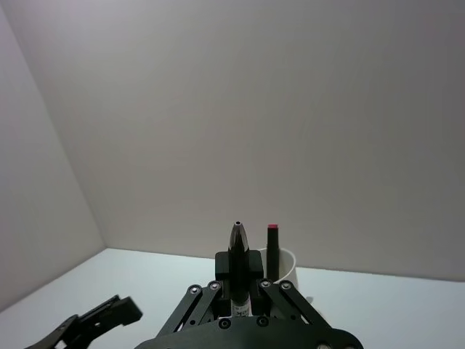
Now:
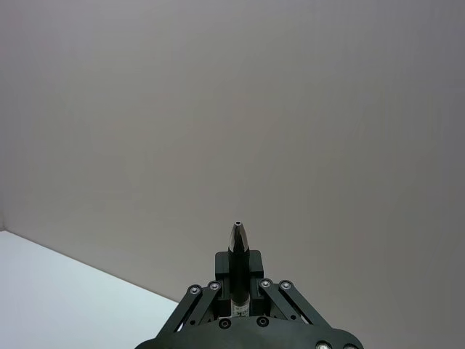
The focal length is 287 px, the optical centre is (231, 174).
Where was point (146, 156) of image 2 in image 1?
[185, 162]
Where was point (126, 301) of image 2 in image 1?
[201, 269]
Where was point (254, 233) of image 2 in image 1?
[271, 192]
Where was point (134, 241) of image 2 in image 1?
[196, 225]
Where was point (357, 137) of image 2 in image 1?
[311, 105]
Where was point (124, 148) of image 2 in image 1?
[170, 161]
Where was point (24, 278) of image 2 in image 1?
[131, 272]
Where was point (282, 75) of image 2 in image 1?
[252, 79]
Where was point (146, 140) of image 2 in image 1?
[182, 151]
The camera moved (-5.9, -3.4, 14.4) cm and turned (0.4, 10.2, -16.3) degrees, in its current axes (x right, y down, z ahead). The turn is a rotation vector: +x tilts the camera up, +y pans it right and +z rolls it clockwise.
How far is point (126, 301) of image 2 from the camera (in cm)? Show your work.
Match in image 1: (201, 269)
Lens distortion: small
Corrected for the turn = (201, 269) rotated by (-0.4, -10.2, 16.3) degrees = (121, 255)
Parallax in y = 255 - 301 = -46 px
Pixels from centre = 255 - 174 = 81 px
Depth = (focal length × move down - pixels from centre × move ahead) / parallax = (287 × (-3.4) - 81 × 14.4) / (-46) = (-975.8 - 1166.4) / (-46) = -2142.2 / (-46) = 46.6 cm
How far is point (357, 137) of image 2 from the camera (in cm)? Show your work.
Match in image 1: (311, 105)
Lens distortion: small
Corrected for the turn = (311, 105) rotated by (-0.4, -10.2, 16.3) degrees = (274, 127)
Parallax in x = 274 - 357 = -83 px
Pixels from centre = 274 - 231 = 43 px
Depth = (focal length × move right - pixels from centre × move ahead) / parallax = (287 × (-5.9) - 43 × 14.4) / (-83) = (-1693.3 - 619.2) / (-83) = -2312.5 / (-83) = 27.9 cm
